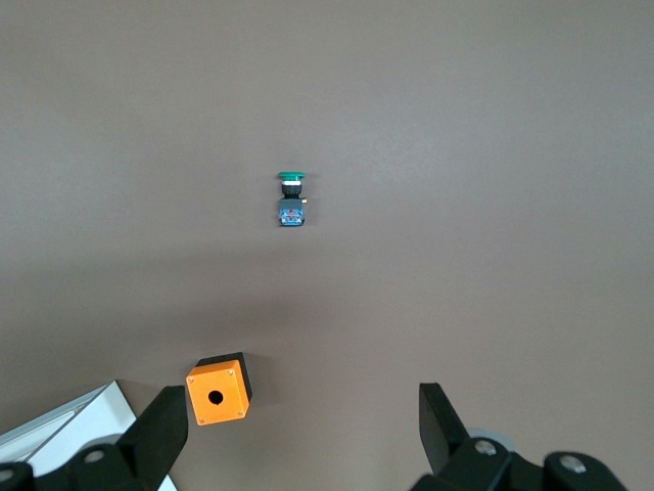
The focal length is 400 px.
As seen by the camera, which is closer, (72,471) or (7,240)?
(72,471)

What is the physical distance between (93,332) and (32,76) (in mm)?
395

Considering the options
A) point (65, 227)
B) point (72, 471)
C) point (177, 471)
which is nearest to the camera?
point (72, 471)

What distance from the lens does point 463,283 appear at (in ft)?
2.020

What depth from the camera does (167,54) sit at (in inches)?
22.46

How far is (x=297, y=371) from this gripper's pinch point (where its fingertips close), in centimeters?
49.3

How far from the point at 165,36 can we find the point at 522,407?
798 millimetres

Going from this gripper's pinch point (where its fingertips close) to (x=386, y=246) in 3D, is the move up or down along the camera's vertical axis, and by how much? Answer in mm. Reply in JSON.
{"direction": "up", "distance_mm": 61}

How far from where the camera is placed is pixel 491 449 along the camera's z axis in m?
0.102

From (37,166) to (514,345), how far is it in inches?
31.09

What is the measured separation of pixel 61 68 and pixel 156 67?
139mm

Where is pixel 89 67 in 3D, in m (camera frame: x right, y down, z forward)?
(-0.351, -0.263, 0.573)

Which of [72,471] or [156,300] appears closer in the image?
[72,471]

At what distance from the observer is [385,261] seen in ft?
2.005

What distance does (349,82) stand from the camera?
0.575 m

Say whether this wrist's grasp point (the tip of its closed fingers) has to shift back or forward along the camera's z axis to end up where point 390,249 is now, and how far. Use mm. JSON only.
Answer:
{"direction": "forward", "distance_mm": 445}

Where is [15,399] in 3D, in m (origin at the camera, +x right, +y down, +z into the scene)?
(-0.511, 0.248, 0.638)

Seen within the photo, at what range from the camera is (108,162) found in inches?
23.27

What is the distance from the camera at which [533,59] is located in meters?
0.571

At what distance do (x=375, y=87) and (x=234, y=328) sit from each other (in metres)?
0.425

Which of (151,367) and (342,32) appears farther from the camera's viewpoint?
(151,367)

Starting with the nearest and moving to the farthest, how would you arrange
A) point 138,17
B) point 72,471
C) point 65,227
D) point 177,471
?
point 72,471 → point 138,17 → point 65,227 → point 177,471

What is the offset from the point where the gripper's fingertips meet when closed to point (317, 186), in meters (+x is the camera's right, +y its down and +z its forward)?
(-0.008, -0.151, 0.432)

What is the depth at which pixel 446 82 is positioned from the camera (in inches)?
22.66

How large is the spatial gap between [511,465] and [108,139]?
652mm

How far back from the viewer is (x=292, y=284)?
61.6 centimetres

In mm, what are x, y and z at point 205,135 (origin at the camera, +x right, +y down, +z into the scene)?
(-184, -166, 586)
